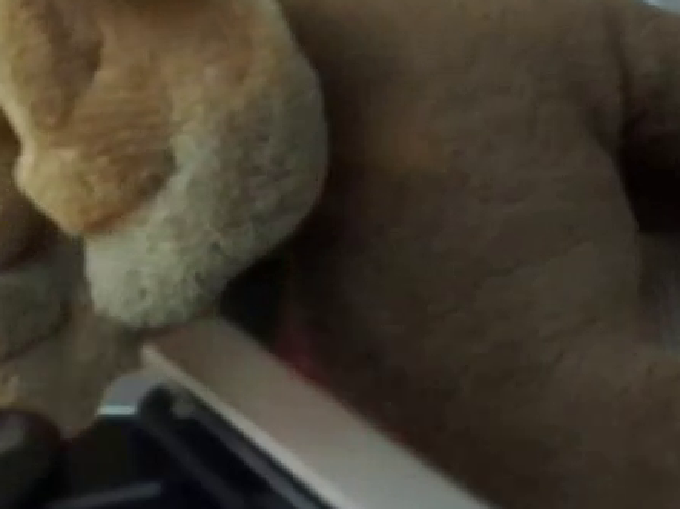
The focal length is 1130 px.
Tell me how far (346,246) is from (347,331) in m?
0.011

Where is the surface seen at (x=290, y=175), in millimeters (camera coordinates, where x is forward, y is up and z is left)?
(128, 9, 6)

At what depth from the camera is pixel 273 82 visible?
12.5 cm

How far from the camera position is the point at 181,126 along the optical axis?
4.89 inches

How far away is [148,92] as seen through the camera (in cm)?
12.4

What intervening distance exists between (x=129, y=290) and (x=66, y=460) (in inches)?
0.95

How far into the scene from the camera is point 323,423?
105 mm

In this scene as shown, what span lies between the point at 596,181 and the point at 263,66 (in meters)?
0.046

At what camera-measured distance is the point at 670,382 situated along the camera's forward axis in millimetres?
139

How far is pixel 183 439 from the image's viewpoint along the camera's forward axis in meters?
0.112

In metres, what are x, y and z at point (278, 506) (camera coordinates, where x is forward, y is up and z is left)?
(0.096, -0.021, 0.005)

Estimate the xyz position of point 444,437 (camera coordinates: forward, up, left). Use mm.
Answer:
(139, -22, -13)

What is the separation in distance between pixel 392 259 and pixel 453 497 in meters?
0.048

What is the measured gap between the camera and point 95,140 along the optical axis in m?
0.124

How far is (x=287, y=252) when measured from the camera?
0.144m

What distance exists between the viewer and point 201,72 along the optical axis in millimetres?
124
